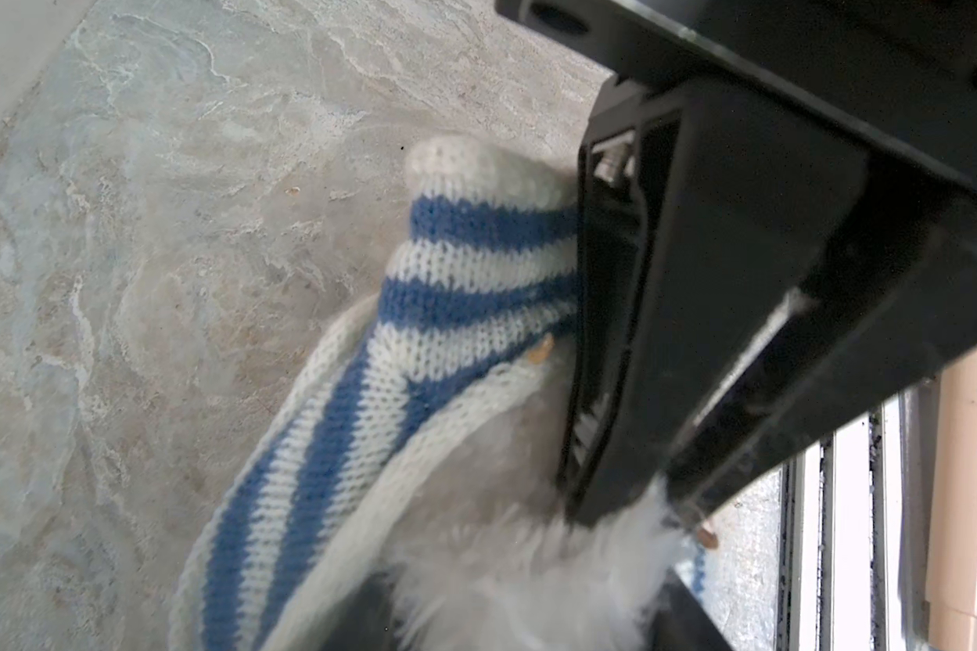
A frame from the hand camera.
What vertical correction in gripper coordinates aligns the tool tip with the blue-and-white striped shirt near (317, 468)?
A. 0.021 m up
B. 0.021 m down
A

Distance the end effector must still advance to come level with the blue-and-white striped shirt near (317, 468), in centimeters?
0.8 cm

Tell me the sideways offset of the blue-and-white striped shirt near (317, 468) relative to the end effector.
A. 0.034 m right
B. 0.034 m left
B

